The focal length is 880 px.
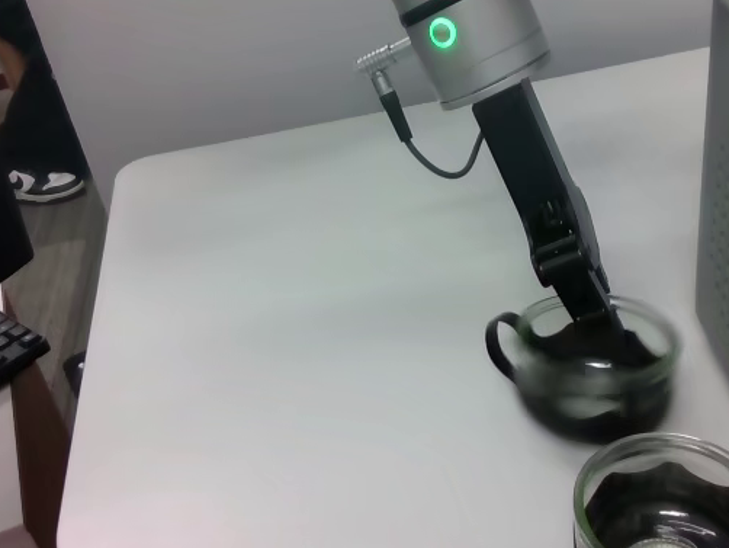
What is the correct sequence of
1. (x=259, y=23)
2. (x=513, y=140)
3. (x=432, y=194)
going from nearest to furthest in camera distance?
1. (x=513, y=140)
2. (x=432, y=194)
3. (x=259, y=23)

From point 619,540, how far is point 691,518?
0.104ft

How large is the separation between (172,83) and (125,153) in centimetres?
8.3

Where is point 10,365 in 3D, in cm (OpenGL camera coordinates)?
(-32.2, -8.3, -82.5)

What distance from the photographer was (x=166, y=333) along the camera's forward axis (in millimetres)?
541

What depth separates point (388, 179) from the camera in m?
0.646

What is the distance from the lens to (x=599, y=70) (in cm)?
73.8

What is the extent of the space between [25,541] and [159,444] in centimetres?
31.5

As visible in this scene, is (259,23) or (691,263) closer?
(691,263)

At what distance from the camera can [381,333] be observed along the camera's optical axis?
0.512 m

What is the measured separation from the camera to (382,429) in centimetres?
45.4

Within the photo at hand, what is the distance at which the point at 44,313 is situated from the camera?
1.749 m

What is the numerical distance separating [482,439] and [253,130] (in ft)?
1.451

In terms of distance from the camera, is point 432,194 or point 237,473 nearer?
point 237,473

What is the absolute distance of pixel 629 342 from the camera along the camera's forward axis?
1.426ft

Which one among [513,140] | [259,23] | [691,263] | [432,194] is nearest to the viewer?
[513,140]

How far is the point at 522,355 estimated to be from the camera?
0.466m

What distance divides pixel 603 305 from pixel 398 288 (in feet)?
0.487

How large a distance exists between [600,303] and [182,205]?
346 millimetres

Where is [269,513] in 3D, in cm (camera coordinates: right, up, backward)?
(-4.5, -11.4, -42.3)

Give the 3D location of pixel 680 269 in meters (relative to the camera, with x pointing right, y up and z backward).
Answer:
(0.188, 0.003, -0.520)

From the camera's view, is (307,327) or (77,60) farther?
(77,60)

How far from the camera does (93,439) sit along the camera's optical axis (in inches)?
18.86
